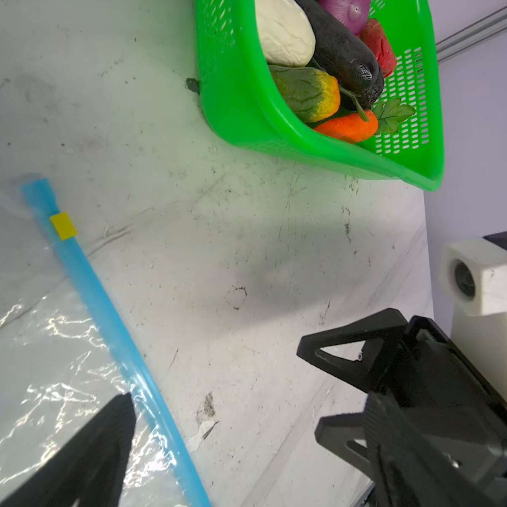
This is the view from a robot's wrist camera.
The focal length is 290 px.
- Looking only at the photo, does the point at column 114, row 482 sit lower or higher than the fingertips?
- lower
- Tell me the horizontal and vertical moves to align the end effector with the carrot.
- 121 millimeters to the right; 57 millimeters up
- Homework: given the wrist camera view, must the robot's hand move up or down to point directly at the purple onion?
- up
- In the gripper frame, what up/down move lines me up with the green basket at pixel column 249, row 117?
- 76 millimeters up
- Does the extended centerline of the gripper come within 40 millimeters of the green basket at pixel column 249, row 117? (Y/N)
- N
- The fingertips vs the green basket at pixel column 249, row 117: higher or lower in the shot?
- lower
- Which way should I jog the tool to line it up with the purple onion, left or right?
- right
